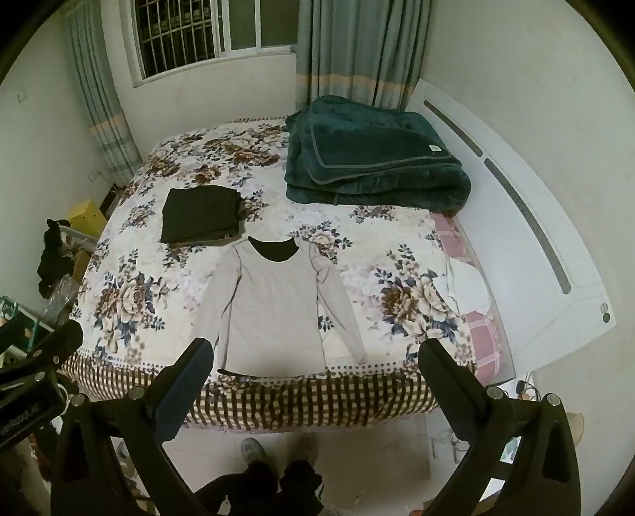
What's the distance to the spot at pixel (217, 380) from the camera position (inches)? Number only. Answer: 24.1
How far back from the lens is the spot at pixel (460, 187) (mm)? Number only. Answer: 860
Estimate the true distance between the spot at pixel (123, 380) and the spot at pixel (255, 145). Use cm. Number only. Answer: 128.3
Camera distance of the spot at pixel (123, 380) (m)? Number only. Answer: 0.560
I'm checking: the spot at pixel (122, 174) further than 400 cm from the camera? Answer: No.
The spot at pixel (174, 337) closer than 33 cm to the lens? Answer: No.
